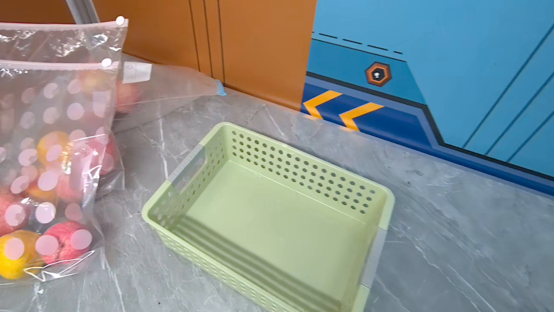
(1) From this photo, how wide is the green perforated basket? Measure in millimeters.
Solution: About 298 millimeters across.
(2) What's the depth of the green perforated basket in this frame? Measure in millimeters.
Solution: I'd estimate 471 millimeters.
